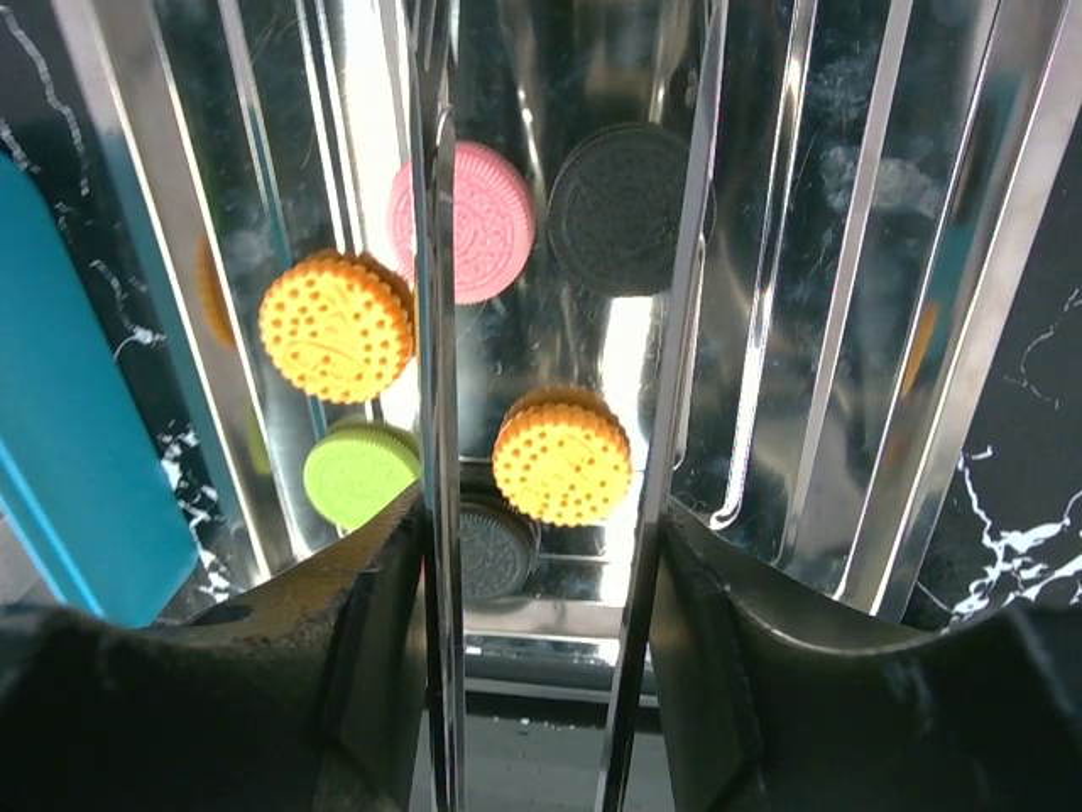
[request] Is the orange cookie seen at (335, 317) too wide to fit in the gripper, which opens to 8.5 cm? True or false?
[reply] false
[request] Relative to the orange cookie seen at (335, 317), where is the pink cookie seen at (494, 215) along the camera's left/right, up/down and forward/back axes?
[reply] right: 5.1 cm, up: 2.6 cm, back: 1.7 cm
